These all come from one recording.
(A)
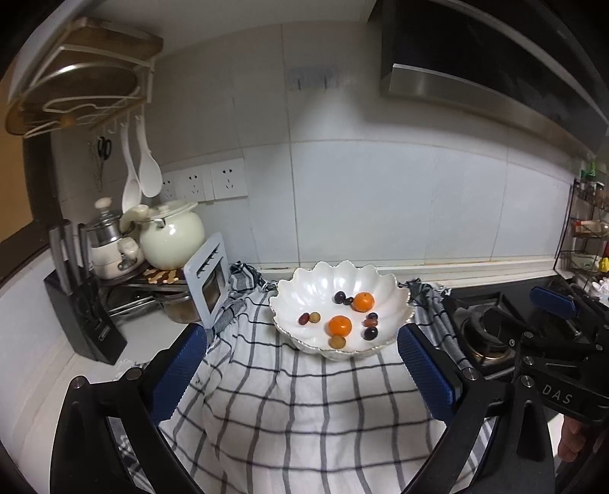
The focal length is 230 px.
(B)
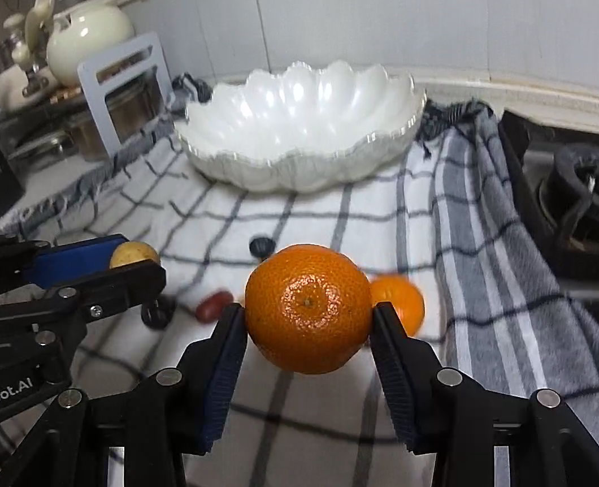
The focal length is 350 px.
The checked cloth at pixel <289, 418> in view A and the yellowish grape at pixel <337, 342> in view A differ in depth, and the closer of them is the checked cloth.
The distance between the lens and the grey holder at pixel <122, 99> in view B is 454mm.
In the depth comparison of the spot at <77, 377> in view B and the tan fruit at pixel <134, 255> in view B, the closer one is the tan fruit at pixel <134, 255> in view B.
